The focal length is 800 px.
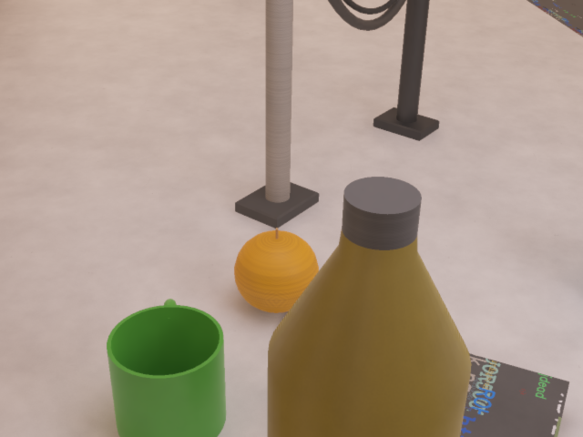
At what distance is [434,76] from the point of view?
1307 millimetres

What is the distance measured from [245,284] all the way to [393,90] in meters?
0.620

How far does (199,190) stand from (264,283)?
0.275 m

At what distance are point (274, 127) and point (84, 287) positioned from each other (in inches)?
10.11

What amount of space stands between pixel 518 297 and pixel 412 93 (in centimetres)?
39.4

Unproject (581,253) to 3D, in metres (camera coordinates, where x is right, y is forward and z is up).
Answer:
(0.311, 0.850, -0.038)

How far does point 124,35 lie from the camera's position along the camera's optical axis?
57.08 inches

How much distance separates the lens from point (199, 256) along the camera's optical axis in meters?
0.834

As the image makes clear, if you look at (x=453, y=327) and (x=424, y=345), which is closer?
(x=424, y=345)

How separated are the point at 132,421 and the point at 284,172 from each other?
1.233 feet

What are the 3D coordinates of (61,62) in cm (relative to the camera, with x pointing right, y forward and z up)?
(-37.7, 132.5, 25.6)

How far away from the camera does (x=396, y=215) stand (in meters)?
0.296

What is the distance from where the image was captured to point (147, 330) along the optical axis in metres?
0.633

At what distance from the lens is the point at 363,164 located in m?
1.024

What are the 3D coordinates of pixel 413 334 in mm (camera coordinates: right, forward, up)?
(47, 311, -45)

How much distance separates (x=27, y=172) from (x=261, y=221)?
0.311m

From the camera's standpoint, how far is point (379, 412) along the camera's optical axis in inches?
12.18

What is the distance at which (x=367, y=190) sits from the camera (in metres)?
0.310

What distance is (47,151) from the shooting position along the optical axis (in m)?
1.038
